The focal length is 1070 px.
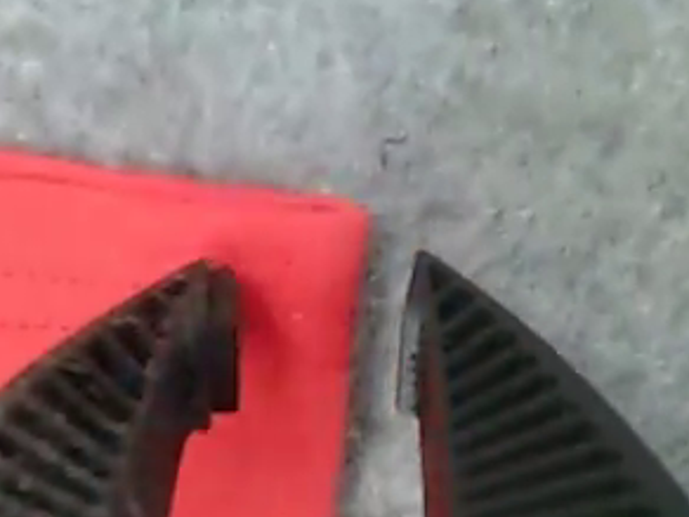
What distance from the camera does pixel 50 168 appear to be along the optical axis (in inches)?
5.00

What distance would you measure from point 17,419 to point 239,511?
4.6 cm

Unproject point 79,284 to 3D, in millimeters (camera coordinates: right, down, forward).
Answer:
(-32, 3, 128)

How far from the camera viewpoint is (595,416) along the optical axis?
104 mm

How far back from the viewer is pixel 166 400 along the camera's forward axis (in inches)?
4.34

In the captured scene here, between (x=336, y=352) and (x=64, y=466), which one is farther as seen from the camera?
(x=336, y=352)

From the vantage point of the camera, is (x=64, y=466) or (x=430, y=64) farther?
(x=430, y=64)

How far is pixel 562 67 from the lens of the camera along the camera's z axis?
127 mm

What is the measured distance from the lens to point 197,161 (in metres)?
0.13

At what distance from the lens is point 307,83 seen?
0.415ft

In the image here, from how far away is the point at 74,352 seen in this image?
110 millimetres

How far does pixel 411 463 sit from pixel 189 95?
55 millimetres

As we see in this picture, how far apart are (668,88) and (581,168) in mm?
14

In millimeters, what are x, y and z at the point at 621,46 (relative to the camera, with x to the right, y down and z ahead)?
(33, -25, 127)

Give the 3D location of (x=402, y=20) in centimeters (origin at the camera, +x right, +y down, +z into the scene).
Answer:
(0.7, -2.8, 12.5)

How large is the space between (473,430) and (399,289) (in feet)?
0.11

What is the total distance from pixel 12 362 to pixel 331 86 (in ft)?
0.17

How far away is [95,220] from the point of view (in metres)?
0.13

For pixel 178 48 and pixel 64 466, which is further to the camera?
pixel 178 48

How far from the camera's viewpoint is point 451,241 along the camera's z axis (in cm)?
13.3

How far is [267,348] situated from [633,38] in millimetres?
57
